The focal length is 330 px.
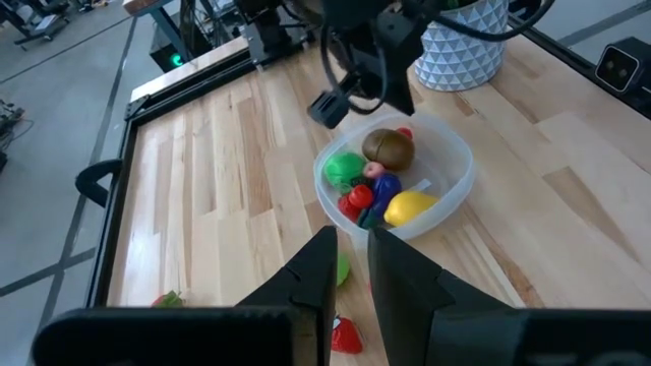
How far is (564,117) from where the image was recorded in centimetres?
39.2

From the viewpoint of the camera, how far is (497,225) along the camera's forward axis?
13.58 inches

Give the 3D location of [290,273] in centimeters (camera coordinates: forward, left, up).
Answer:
(7.1, 0.8, -1.9)

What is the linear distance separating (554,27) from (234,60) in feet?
5.510

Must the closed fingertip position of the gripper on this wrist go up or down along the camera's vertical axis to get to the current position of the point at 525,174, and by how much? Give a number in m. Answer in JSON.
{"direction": "up", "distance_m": 0.032}

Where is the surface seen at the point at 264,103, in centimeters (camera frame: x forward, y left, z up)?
(61.4, 11.8, 15.5)

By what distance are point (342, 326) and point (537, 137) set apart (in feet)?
1.026

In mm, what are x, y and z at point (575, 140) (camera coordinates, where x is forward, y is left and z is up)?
(370, -280, 52)

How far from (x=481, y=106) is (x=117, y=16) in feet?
17.728

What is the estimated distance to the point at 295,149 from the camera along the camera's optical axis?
0.513 meters

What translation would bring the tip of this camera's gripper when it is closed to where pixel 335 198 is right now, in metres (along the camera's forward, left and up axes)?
(0.308, 0.001, 0.003)

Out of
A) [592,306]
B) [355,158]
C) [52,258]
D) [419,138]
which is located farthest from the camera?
[52,258]

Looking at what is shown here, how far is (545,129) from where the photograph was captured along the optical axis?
1.282 ft

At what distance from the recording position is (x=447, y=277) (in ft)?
0.233

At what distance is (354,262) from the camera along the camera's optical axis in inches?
14.73

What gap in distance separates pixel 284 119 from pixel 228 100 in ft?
0.550

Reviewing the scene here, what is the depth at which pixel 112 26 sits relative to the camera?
4159 millimetres

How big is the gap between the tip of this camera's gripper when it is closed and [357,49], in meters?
0.263

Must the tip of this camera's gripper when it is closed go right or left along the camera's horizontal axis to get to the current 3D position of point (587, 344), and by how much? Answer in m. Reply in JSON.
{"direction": "right", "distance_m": 0.019}

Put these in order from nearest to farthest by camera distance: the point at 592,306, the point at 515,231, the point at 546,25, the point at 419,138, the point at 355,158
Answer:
the point at 592,306 < the point at 515,231 < the point at 355,158 < the point at 419,138 < the point at 546,25

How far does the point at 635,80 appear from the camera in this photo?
0.362 meters

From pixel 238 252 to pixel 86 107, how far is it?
3408 millimetres

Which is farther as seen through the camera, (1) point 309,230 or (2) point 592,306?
(1) point 309,230

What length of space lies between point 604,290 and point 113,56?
14.433 feet

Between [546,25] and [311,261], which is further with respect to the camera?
[546,25]

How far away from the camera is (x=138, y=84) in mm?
2917
